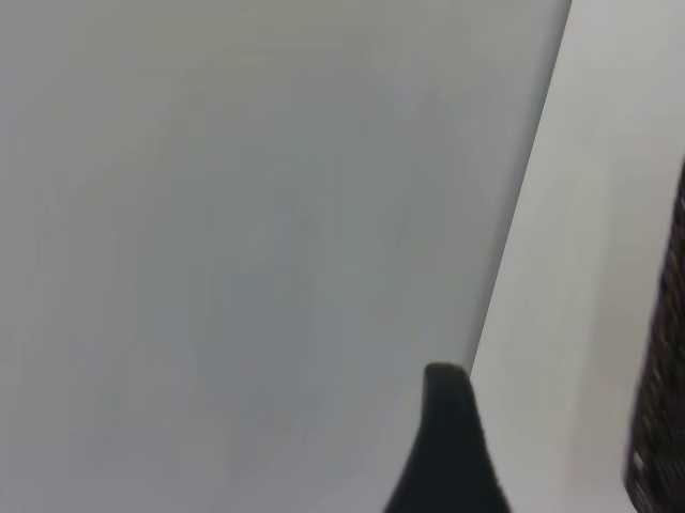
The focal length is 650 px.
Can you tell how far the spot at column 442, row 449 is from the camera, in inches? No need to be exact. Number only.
4
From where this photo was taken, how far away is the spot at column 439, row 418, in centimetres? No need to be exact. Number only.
10
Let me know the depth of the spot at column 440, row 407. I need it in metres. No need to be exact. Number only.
0.11
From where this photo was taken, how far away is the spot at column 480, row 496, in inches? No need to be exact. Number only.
3
